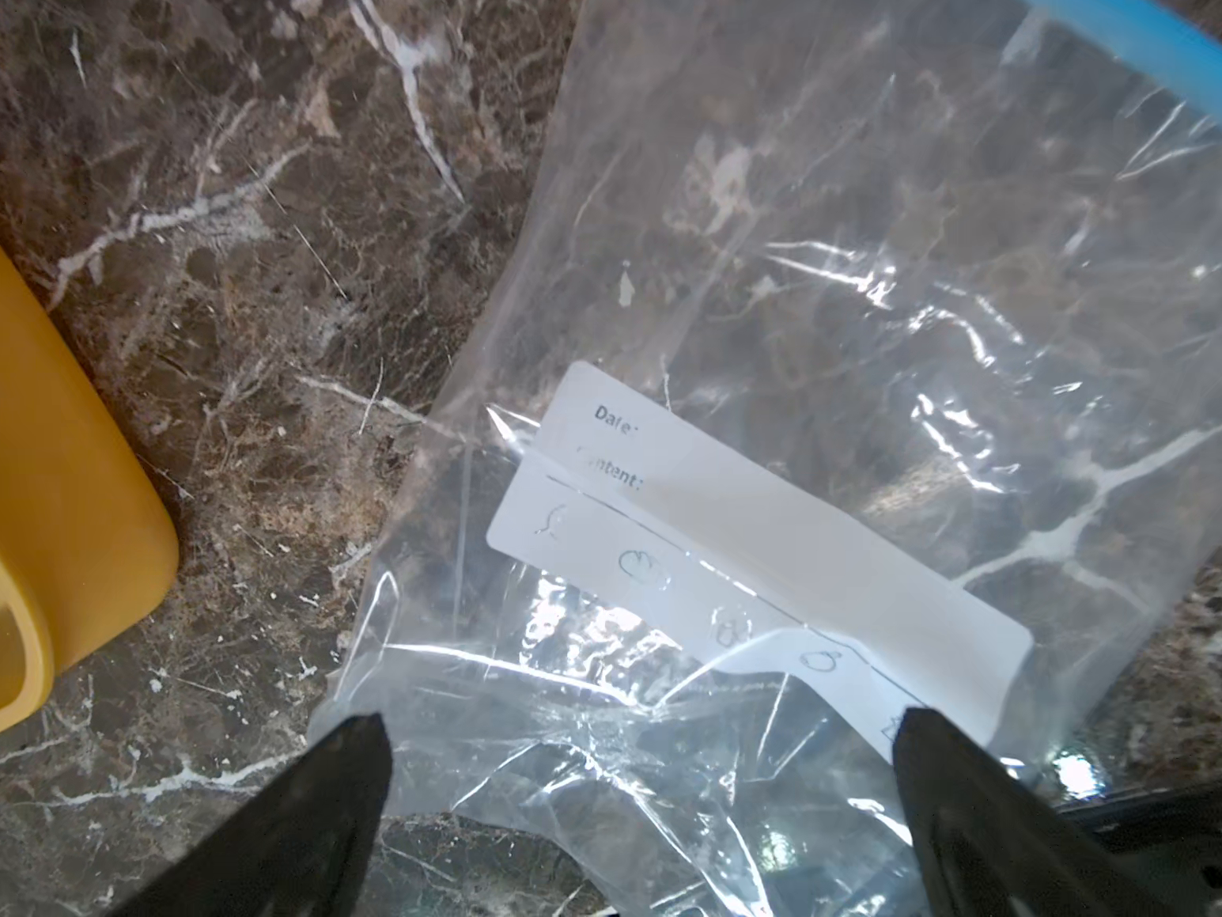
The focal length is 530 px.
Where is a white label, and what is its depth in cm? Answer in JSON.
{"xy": [635, 506], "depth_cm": 14.6}
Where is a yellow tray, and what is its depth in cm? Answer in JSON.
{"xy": [28, 529], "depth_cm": 20.4}
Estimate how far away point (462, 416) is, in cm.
21.9
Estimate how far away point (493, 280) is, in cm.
20.1
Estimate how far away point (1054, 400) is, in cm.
17.3
